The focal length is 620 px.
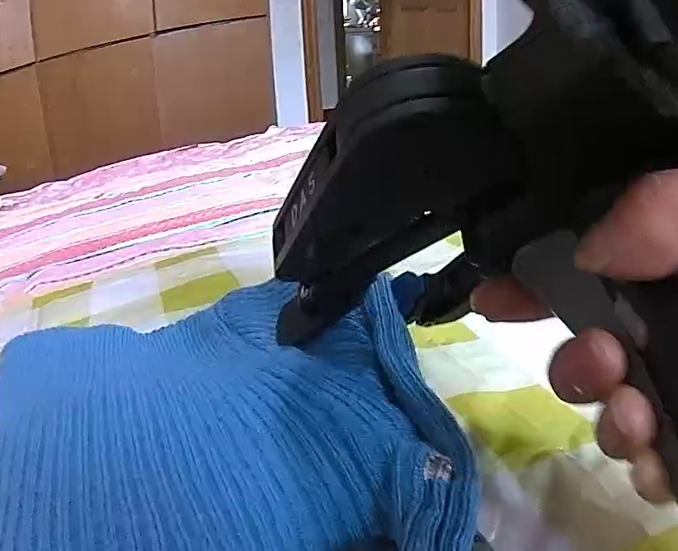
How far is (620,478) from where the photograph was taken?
0.725 feet

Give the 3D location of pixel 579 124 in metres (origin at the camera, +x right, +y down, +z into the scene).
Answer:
(0.046, -0.032, 0.115)

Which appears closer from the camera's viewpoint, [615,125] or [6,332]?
[615,125]

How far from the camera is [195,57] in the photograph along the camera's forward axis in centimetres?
211.8

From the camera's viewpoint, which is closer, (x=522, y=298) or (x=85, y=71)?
(x=522, y=298)

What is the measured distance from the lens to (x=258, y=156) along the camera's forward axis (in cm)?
93.5

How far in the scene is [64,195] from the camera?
38.82 inches

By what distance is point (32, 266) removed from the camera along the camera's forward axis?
619 mm

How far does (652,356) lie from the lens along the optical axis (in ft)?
0.381

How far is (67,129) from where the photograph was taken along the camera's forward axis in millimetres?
2026

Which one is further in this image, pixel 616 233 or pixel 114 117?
pixel 114 117

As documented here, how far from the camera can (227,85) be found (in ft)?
7.200

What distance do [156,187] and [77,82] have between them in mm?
1454

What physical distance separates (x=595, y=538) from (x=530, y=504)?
29mm

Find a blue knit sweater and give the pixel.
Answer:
(165,468)

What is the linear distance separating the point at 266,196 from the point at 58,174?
5.470 ft

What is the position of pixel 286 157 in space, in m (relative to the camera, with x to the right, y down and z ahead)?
(-0.080, -0.177, 0.903)

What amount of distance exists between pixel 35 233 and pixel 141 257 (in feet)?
0.986
